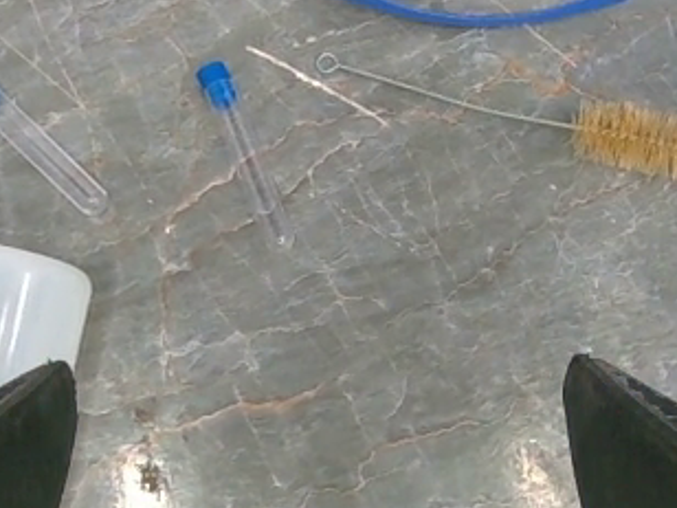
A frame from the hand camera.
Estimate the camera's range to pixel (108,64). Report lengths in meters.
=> Roughly 0.369 m
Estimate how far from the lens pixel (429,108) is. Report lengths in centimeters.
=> Roughly 37.4 cm
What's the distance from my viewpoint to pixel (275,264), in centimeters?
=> Roughly 35.5 cm
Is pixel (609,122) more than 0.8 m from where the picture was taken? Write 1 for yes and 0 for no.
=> 0
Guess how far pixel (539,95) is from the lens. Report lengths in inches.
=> Roughly 14.9 in
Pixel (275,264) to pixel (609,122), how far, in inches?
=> Roughly 5.9 in
